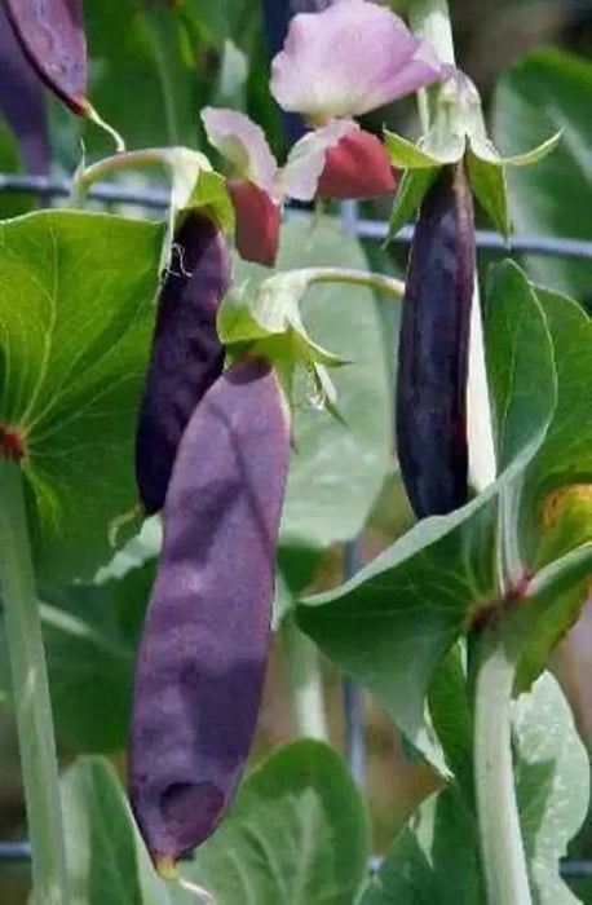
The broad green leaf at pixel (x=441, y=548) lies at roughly 53 cm from the camera.
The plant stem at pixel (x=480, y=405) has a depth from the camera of 53 cm.
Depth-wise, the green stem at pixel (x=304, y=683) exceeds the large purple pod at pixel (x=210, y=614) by 21 cm.
